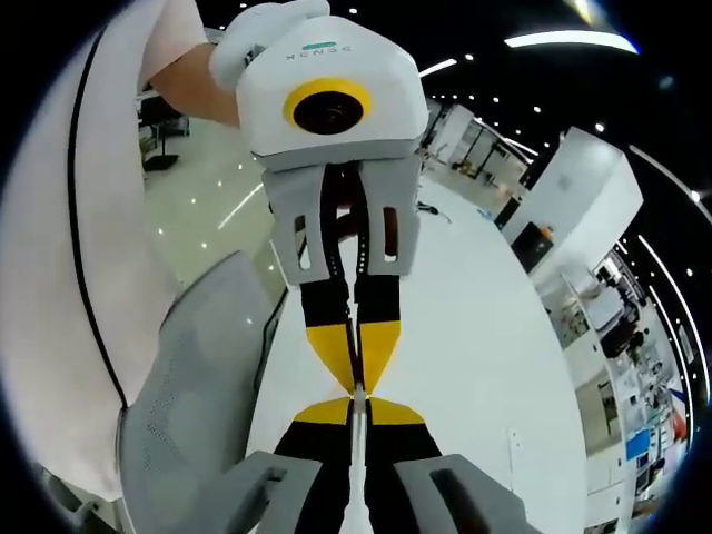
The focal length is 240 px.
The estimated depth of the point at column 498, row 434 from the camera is 40.4 cm.
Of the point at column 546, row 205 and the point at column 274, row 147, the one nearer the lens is the point at column 274, row 147.
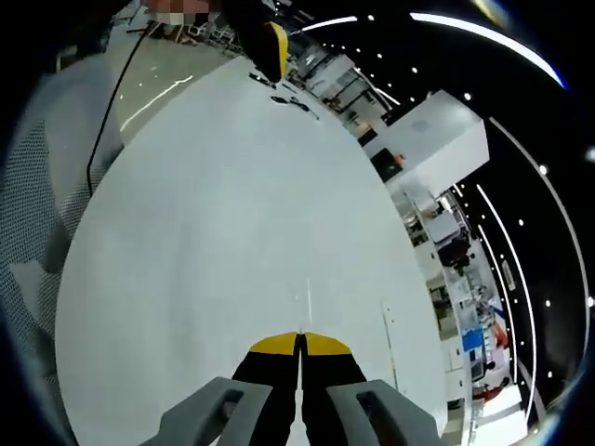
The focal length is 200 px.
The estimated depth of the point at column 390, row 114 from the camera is 267.2 cm.
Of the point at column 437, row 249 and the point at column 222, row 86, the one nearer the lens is the point at column 222, row 86.
